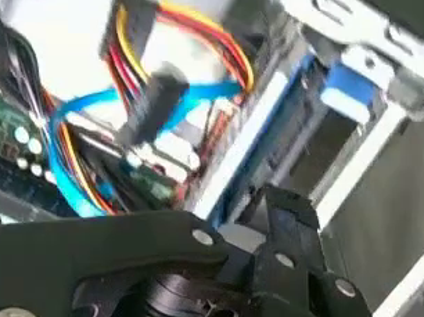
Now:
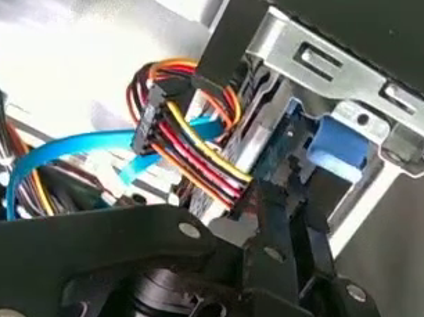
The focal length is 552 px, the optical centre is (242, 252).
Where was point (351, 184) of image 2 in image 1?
[358, 124]
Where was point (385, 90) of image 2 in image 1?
[389, 32]
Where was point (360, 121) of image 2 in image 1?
[367, 64]
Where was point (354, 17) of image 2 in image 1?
out of view
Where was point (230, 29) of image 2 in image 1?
out of view
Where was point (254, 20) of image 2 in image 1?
out of view
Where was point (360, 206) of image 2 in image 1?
[367, 148]
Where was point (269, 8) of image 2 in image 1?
out of view
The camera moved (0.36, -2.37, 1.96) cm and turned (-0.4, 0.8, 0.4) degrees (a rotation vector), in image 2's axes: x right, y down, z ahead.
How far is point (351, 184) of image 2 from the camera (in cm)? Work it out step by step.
Match in image 1: (358, 124)
Lens distortion: small
With the camera's turn undone = (358, 124) rotated by (0.4, -0.8, -0.4) degrees = (349, 120)
Disparity in y = 120 - 184 = -64 px
Pixels from centre = 120 - 252 = -132 px
Depth = (focal length * move down - pixels from centre * move ahead) / disparity = (552 * (-2.37) - (-132) * 1.96) / (-64) = (-1308.24 - (-258.72)) / (-64) = -1049.52 / (-64) = 16.4 cm
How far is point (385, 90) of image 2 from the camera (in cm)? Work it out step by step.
Match in image 1: (389, 32)
Lens distortion: small
With the camera's turn undone = (389, 32) rotated by (0.4, -0.8, -0.4) degrees = (380, 27)
Disparity in y = 27 - 90 = -63 px
Pixels from centre = 27 - 252 = -225 px
Depth = (focal length * move down - pixels from centre * move ahead) / disparity = (552 * (-2.37) - (-225) * 1.96) / (-63) = (-1308.24 - (-441)) / (-63) = -867.24 / (-63) = 13.8 cm
